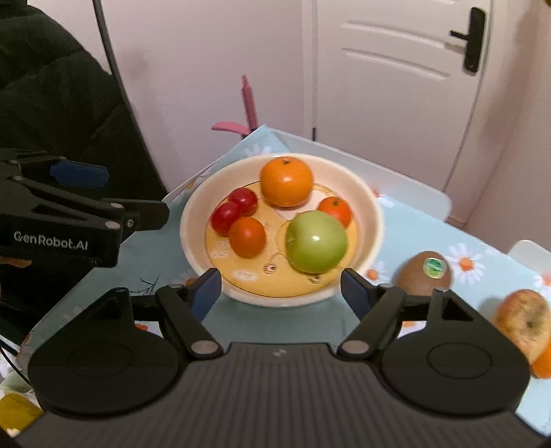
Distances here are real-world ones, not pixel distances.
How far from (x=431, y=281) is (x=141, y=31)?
2.564 ft

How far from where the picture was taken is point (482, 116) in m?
0.744

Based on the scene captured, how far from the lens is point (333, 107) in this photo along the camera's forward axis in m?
1.198

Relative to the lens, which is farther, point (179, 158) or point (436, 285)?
point (179, 158)

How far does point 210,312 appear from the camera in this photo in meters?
0.213

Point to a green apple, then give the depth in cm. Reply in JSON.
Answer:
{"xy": [316, 241], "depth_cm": 19.9}

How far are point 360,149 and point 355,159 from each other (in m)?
1.047

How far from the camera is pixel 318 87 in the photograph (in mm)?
1168

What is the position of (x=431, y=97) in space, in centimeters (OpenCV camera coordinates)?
(64.0, -47.6, 85.8)

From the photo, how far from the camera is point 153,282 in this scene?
0.235 m

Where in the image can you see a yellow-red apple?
(523,320)

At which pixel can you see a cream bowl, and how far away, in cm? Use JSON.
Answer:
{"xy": [193, 213], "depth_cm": 25.8}

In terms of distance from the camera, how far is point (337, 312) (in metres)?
0.208

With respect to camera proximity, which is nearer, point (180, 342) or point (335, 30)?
point (180, 342)

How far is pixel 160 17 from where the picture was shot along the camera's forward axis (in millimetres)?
495

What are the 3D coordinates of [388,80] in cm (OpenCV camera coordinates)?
(47.8, -56.8, 93.5)

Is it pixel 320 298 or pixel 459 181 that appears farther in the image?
pixel 459 181

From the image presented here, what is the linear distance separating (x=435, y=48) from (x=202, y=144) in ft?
3.222

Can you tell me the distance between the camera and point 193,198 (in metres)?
0.267

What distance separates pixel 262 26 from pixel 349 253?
95.6 cm

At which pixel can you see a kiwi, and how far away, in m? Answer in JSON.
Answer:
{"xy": [425, 273], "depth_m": 0.189}

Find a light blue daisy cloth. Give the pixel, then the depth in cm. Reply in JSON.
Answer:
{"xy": [430, 234], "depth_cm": 25.7}
